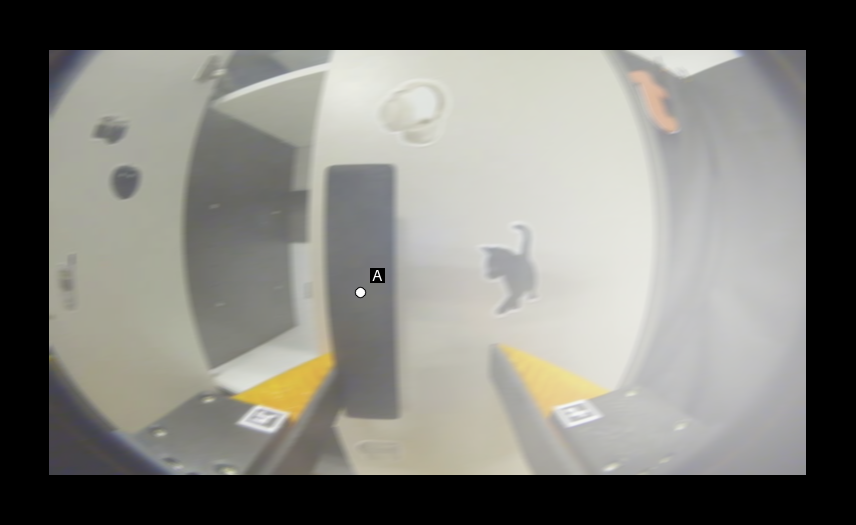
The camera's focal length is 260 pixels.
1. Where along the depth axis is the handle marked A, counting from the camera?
Around 11.6 centimeters.
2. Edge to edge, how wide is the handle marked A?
Around 3.2 centimeters.
